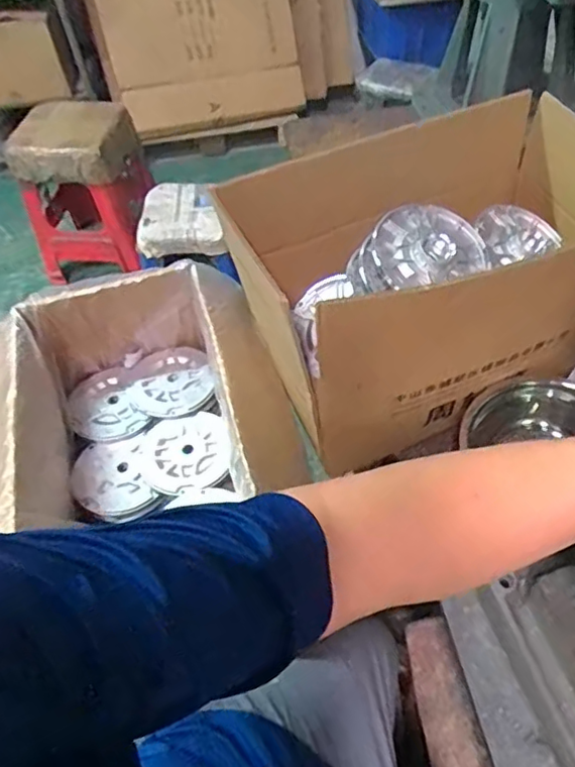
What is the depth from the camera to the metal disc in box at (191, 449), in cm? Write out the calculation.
Edges: (140, 454), (231, 454)
Physical span across the view ~ 13.1 cm
Apparent span = 231 - 140 = 91 px
Focal length ~ 600 px
Distance from the camera = focal length * physical span / apparent span = 600 * 13.1 / 91 = 86.4 cm
